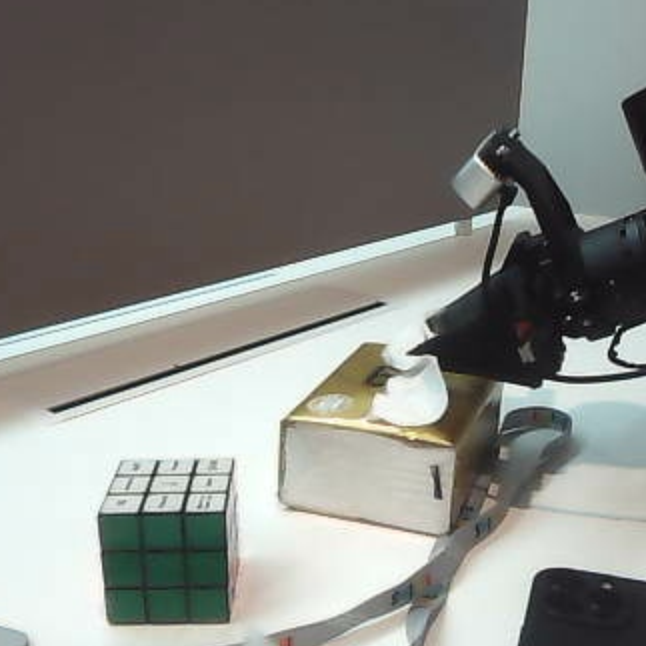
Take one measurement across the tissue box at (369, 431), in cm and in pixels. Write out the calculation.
True size ≈ 12.2 cm
Edge pixels: (286, 416), (489, 455)
Size in the image = √((489 − 286)² + (455 − 416)²) = 207 px
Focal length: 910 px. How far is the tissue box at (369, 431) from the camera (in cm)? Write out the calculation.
Distance from the camera = focal length × true size ÷ size in the image = 910 × 12.2 ÷ 207 = 53.6 cm
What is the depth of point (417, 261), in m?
1.06
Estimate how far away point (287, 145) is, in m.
0.91
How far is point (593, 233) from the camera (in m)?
0.49
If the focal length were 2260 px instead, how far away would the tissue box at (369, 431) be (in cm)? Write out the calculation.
Distance from the camera = focal length × true size ÷ size in the image = 2260 × 12.2 ÷ 207 = 133.2 cm
